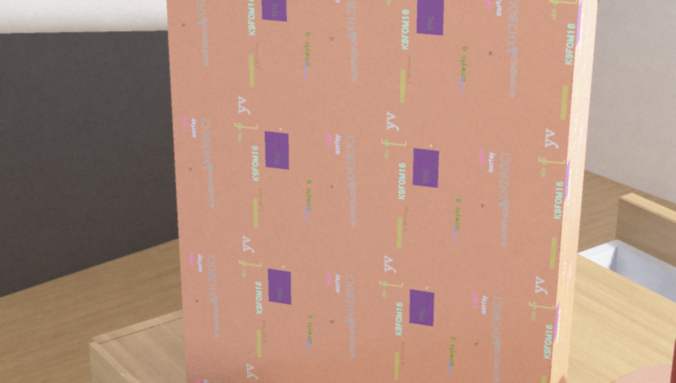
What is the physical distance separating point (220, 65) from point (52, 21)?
0.64 metres

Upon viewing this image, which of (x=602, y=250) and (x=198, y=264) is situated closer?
(x=198, y=264)

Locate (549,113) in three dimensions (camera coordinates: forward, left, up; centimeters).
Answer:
(49.6, -8.0, 3.0)

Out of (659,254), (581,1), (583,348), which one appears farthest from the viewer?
(659,254)

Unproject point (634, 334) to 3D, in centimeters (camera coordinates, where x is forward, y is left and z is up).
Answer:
(65.2, -14.8, -7.1)

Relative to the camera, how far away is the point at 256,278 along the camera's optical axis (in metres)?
0.56

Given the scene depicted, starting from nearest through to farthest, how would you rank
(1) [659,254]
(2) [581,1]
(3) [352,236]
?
(2) [581,1], (3) [352,236], (1) [659,254]

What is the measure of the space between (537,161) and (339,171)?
0.267 feet

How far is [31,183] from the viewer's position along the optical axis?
142.54 inches

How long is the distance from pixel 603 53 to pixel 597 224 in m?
0.61

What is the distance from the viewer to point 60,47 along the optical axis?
3.55 m

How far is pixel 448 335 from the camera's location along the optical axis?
54.6cm

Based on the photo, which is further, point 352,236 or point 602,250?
point 602,250

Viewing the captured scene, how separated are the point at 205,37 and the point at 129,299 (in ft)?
10.48

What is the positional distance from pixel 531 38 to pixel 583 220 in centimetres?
372.9

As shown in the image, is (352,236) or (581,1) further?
(352,236)

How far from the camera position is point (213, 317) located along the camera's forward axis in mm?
579

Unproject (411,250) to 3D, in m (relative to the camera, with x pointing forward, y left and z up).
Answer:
(0.536, -0.030, -0.024)

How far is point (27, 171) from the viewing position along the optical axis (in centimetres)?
360.0

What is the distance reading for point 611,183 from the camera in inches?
173.97

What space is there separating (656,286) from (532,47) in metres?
0.37

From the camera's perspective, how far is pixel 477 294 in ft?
1.75

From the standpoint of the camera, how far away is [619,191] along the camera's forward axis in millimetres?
4362
